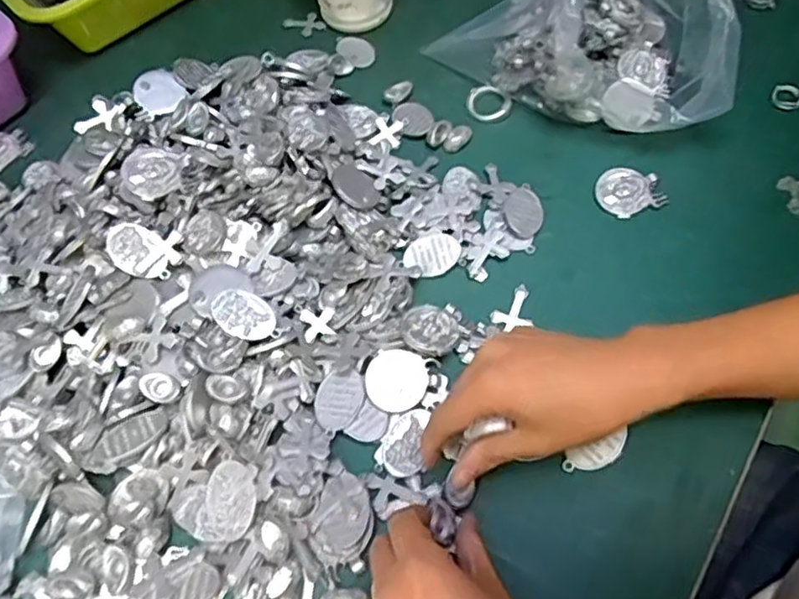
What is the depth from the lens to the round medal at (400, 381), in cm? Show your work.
Opposite edges: (396, 348), (396, 414)
Actual size across the line of sight: about 4.2 cm
Apparent size = 414 - 348 = 66 px
Focal length: about 650 px
Distance = focal length * actual size / apparent size = 650 * 4.2 / 66 = 41.4 cm
